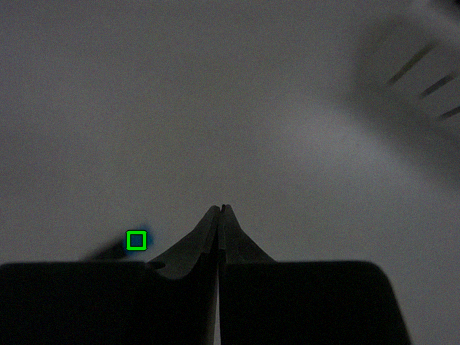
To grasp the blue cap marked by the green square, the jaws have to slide left.
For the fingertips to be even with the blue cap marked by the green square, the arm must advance 81 mm.
